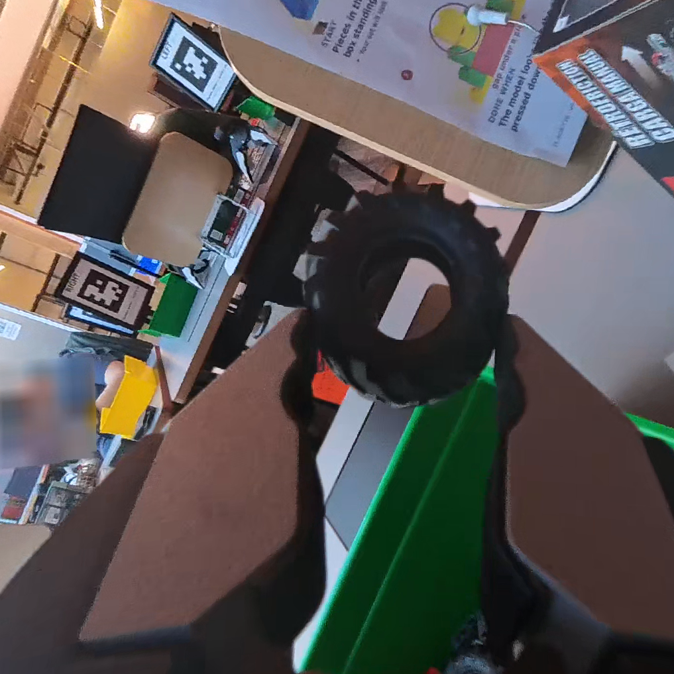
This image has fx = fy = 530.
Relative to the camera, point [303, 664] is deeper than the black rubber tyre at pixel [341, 285] by 15.4cm.
The green bin at pixel [424, 492] is at a depth of 28.8cm.
Going straight from the black rubber tyre at pixel [341, 285] to the green bin at pixel [424, 492] covers 19.3cm.
Comparing point [256, 370] and point [432, 412], the smaller distance from the camera belongs to point [256, 370].
Of point [340, 662] and point [639, 191], the camera is farther from point [639, 191].
The 3D distance between point [432, 412] and point [399, 359] comes to 16.6cm.
Measured point to point, point [340, 662] and point [639, 191] are 34.5cm apart.
The distance from point [256, 370] to point [303, 664] is 24.4cm.
